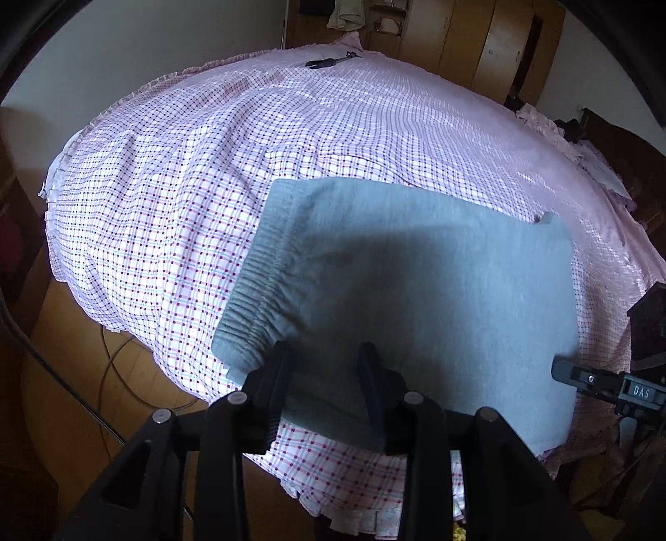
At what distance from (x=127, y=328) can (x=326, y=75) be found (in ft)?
1.689

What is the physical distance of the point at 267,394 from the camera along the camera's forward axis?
8.1cm

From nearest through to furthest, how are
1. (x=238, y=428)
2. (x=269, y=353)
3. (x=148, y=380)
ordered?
(x=238, y=428)
(x=269, y=353)
(x=148, y=380)

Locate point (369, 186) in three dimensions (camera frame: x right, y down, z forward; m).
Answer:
(0.034, -0.072, 0.179)

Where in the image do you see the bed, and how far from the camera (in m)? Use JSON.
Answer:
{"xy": [175, 200], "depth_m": 0.170}

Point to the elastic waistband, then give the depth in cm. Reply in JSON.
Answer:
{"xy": [250, 300], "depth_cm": 13.1}

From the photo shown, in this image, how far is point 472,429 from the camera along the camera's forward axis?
0.065 metres

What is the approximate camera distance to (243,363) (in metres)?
0.117

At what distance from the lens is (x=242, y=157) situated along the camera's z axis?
7.67 inches

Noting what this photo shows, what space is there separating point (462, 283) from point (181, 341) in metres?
0.195

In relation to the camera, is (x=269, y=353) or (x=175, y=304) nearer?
(x=269, y=353)

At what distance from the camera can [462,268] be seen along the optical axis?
0.158m

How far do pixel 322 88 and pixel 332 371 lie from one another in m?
0.397

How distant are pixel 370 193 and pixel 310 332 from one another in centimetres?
10.9

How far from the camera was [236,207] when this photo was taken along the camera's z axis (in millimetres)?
175

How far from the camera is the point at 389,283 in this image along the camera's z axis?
5.87 inches

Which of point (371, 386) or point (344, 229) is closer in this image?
point (371, 386)

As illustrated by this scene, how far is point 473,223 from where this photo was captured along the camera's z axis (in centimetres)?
17.5

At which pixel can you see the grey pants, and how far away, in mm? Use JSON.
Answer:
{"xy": [400, 291], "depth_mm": 147}

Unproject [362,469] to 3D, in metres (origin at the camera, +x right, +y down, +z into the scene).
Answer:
(0.020, 0.095, 0.105)
